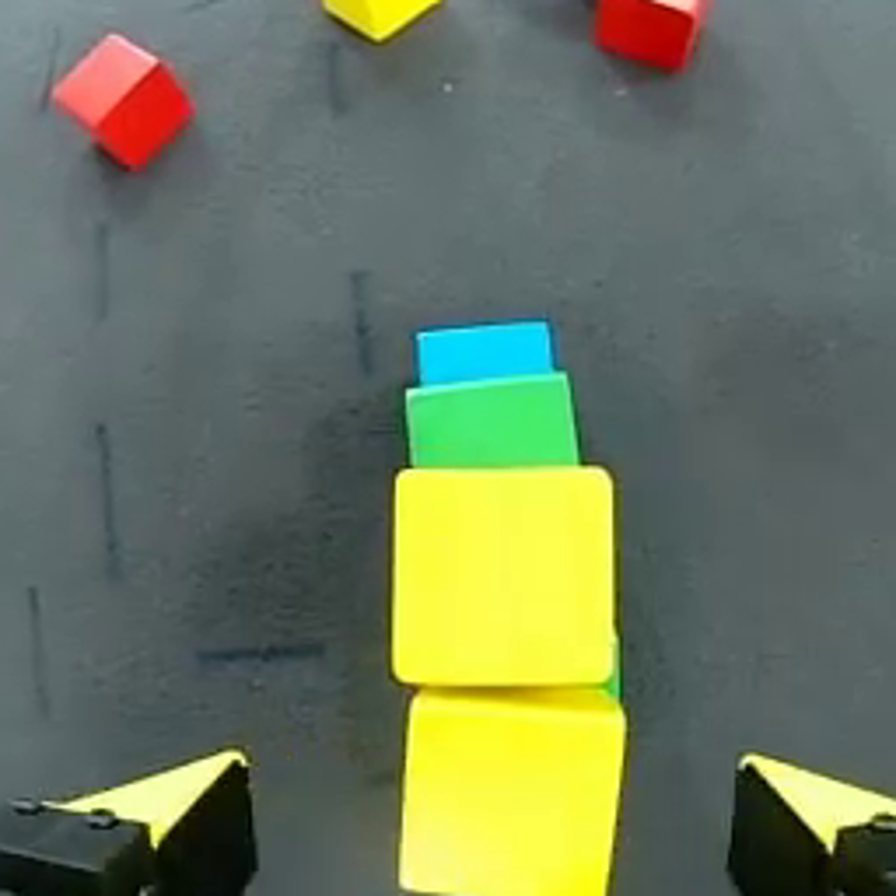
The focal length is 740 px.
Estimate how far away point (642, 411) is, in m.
0.193
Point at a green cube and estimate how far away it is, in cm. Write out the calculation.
Position in the image: (481, 425)
Opposite edges: (407, 430), (571, 417)
Span in the image = √((571 - 407)² + (430 - 417)²) = 165 px
Physical span ≈ 3.0 cm
Depth = focal length × physical span / span in the image = 740 × 3.0 / 165 = 13.5 cm
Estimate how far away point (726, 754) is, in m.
0.181
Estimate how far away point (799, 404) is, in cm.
19.2
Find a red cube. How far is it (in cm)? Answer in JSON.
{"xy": [124, 96], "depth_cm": 18.1}
